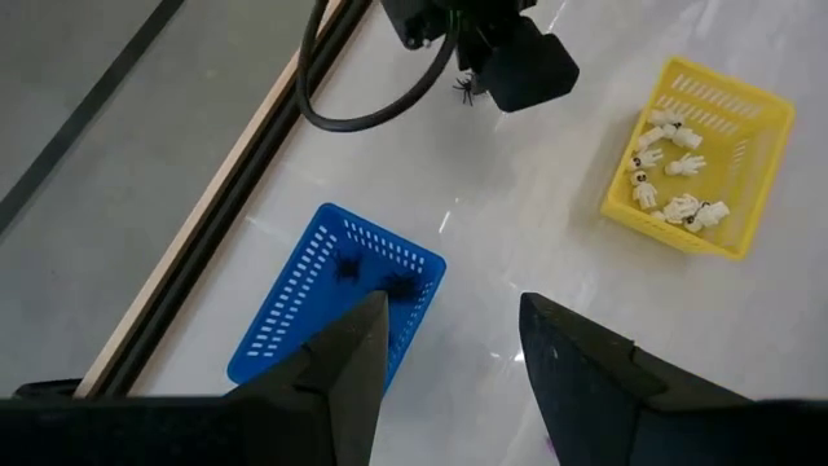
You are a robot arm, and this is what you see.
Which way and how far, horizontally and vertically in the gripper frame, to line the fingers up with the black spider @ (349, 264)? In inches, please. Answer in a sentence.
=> To line the gripper up with the black spider @ (349, 264) in its own frame, it should move 2.8 inches to the left and 3.8 inches down.
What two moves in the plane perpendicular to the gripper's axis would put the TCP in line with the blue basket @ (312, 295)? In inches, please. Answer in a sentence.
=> In the gripper frame, pointing the fingers straight at the blue basket @ (312, 295) calls for a shift of 4.1 inches to the left and 4.7 inches down.
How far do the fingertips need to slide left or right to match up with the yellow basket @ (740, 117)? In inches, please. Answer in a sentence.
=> The sideways correction needed to align the end effector with the yellow basket @ (740, 117) is 11.1 inches to the right.
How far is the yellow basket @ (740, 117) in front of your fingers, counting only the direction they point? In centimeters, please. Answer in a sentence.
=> The gripper's remaining advance to be level with the yellow basket @ (740, 117) is 29.5 centimeters.
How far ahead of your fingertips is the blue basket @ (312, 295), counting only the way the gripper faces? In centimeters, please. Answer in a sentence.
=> The fingertips would draw level with the blue basket @ (312, 295) after a forward move of 23.5 centimeters.
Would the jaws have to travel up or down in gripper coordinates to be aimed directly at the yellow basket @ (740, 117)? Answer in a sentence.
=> In gripper coordinates, pointing straight at the yellow basket @ (740, 117) requires the gripper to move up.
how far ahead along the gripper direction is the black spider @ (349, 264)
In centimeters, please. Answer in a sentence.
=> Ignoring sideways offset, the black spider @ (349, 264) is ahead of the fingertips along the gripper's axis by 25.1 centimeters.
